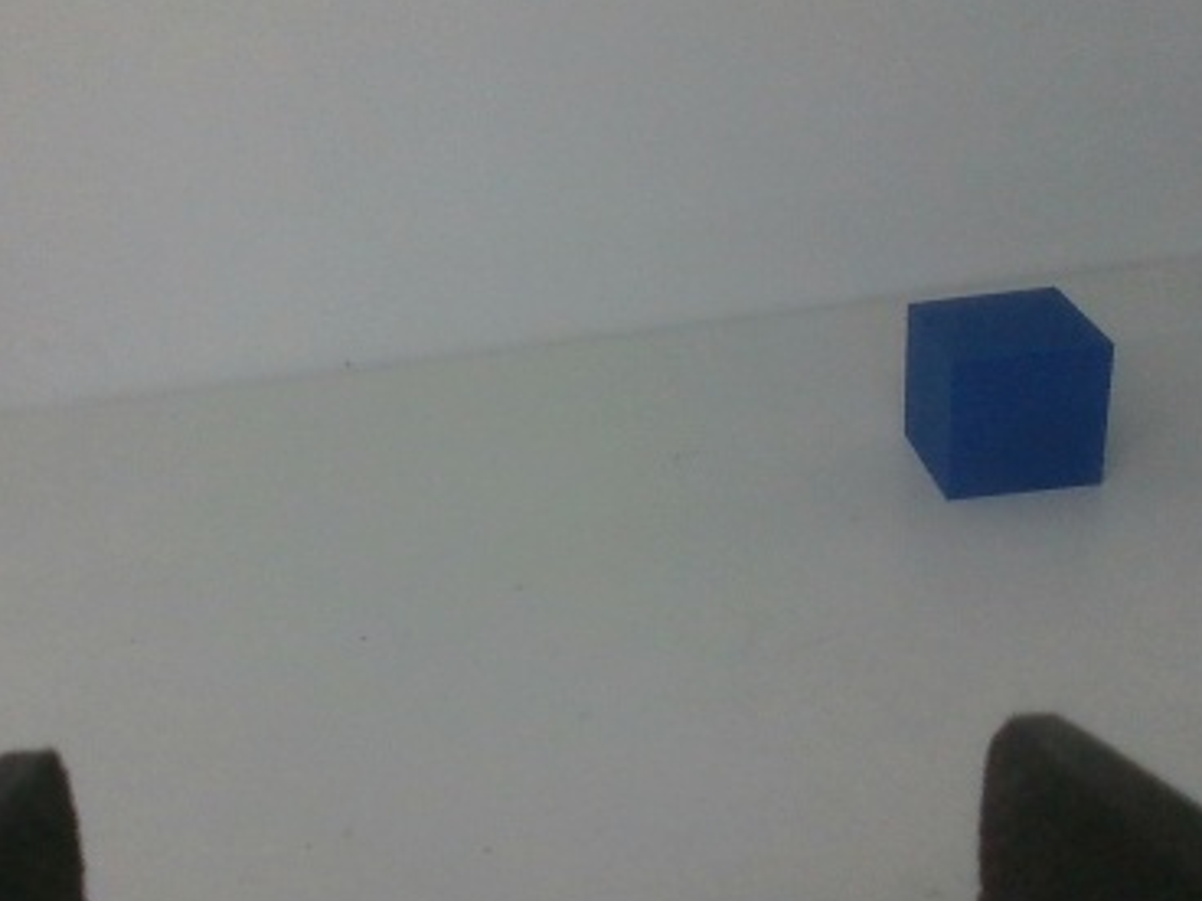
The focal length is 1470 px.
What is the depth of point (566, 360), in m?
0.65
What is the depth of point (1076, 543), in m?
0.47
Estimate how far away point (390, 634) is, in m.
0.47
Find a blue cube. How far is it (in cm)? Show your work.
Position in the image: (1007, 360)
Edge pixels: (906, 403), (1107, 382)
Apparent size = √((1107 - 906)² + (403 - 382)²) = 202 px
Actual size ≈ 6.7 cm
Distance from the camera = focal length · actual size / apparent size = 1470 · 6.7 / 202 = 48.8 cm
